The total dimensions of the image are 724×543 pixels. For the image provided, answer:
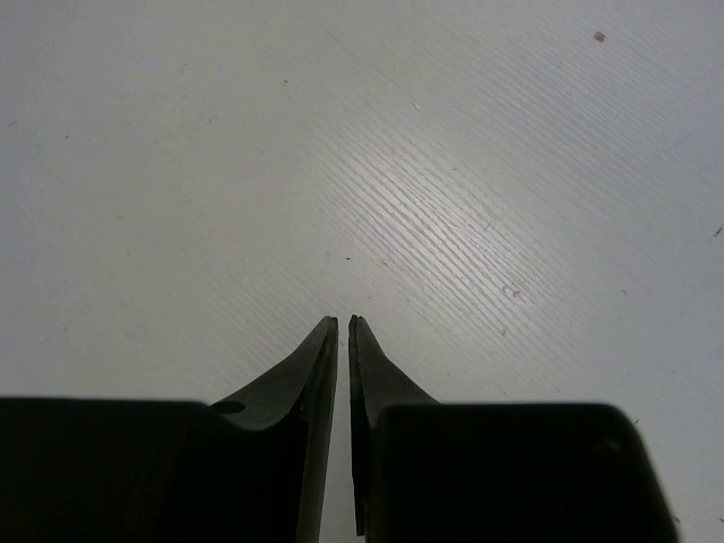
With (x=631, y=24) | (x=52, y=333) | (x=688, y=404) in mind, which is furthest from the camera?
(x=52, y=333)

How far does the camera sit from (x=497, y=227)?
25.0 centimetres

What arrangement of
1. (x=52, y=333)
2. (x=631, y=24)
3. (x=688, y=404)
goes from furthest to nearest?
(x=52, y=333), (x=631, y=24), (x=688, y=404)

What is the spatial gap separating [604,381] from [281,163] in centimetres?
22.1

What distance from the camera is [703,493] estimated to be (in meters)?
0.23

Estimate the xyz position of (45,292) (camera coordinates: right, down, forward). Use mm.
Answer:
(-202, 9, 279)

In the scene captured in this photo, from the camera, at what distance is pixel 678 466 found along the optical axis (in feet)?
0.75

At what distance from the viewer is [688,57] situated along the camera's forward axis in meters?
0.25

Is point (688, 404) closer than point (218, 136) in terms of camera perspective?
Yes

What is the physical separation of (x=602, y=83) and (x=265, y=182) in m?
0.20

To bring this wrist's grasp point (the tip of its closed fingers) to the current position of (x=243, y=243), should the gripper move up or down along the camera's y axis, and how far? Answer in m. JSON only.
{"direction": "up", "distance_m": 0.037}

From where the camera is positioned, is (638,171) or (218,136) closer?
(638,171)

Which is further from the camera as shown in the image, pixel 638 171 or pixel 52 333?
pixel 52 333

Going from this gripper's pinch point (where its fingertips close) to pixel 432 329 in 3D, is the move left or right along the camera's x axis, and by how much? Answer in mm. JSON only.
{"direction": "right", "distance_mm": 46}

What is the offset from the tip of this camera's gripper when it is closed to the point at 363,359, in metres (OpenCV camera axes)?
(0.007, 0.003, -0.042)

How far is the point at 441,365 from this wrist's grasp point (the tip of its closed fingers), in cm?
11.4

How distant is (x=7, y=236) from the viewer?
0.29m

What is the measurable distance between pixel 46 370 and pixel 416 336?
231mm

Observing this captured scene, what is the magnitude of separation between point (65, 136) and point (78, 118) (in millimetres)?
15

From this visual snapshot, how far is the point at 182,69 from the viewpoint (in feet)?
0.93

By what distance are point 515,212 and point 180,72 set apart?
0.23 metres

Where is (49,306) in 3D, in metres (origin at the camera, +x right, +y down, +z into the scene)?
(-0.199, 0.018, 0.278)

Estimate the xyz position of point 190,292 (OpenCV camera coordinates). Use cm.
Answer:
(-10.4, 0.9, 26.8)

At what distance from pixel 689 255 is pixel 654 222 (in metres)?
0.03

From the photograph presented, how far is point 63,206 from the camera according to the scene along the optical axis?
0.28 m

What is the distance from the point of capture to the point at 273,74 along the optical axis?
27.5 centimetres

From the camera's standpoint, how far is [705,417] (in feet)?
0.75
